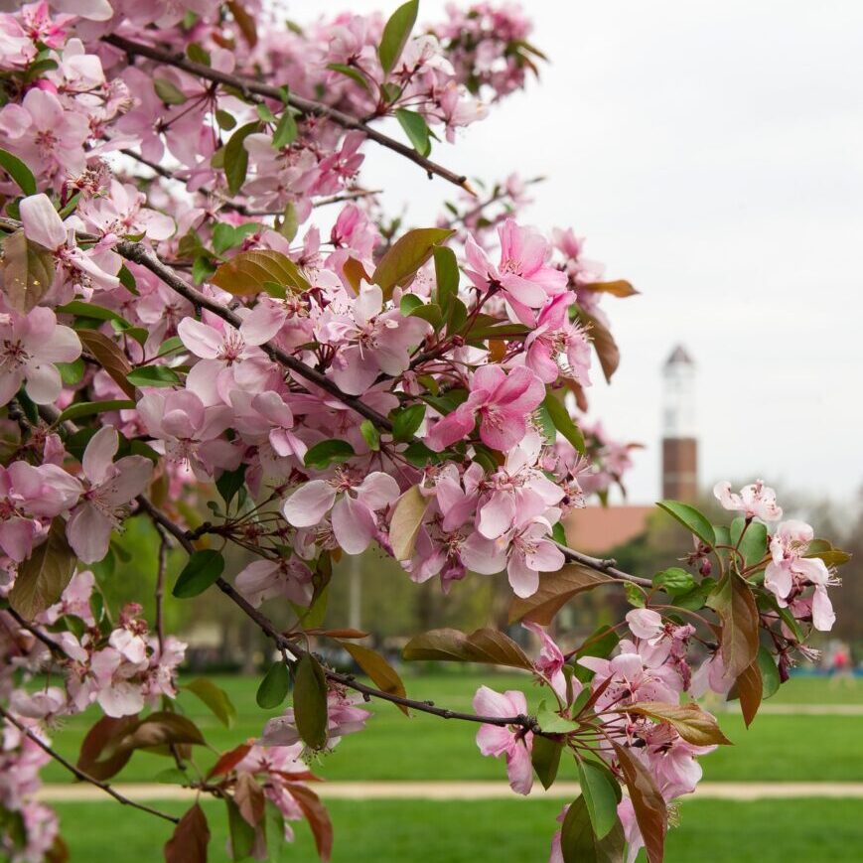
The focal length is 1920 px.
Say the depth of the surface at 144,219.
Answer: Around 73.1 centimetres.
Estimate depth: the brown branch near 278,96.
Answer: Around 86.8 centimetres.
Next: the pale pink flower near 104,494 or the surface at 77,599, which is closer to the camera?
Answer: The pale pink flower near 104,494.
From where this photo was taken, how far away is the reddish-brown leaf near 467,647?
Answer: Around 67.4 centimetres.
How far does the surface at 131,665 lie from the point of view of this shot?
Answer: Around 88.8 centimetres.
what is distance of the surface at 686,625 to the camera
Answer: Around 68.7 centimetres.
